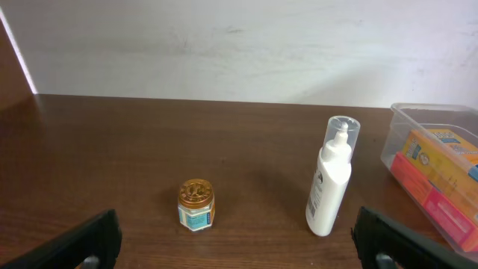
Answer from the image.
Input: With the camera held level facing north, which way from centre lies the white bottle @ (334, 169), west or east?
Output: east
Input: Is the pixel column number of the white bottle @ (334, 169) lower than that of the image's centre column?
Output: no
